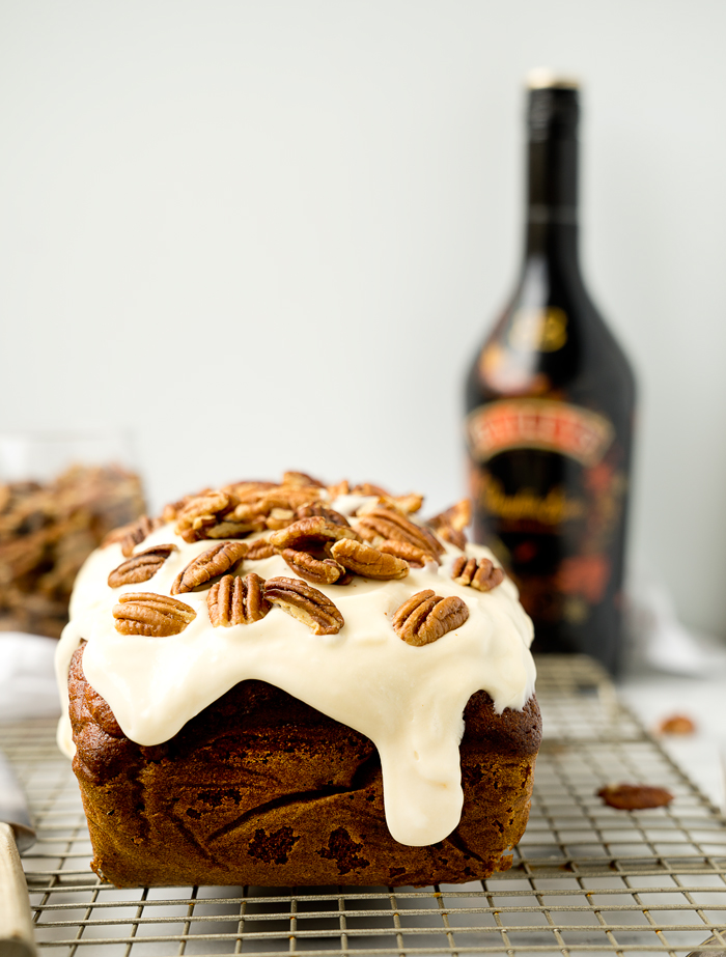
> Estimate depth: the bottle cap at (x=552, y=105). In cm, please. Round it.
About 57 cm.
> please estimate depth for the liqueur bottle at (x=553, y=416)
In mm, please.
About 581 mm.
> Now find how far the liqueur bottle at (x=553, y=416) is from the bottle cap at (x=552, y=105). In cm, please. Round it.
About 13 cm.
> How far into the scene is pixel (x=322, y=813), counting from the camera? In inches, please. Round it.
About 15 in.
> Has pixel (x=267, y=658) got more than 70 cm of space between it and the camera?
Nope.
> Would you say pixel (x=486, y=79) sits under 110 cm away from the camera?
Yep.
